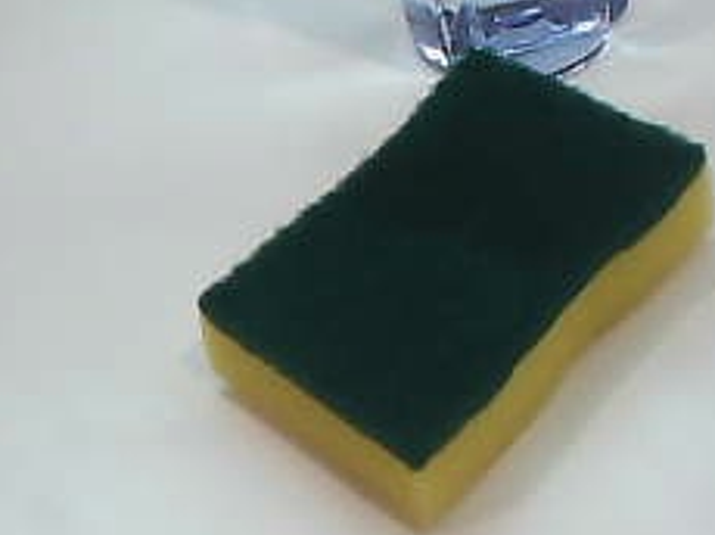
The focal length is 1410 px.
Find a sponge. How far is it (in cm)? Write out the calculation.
Location: (405, 325)
Edge pixels: (293, 437), (601, 104)
Apparent span = √((601 - 293)² + (437 - 104)²) = 454 px
Actual span ≈ 10.6 cm
Depth = focal length · actual span / apparent span = 1410 · 10.6 / 454 = 32.9 cm
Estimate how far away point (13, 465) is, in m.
0.341
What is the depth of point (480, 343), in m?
0.302
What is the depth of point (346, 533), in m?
0.308
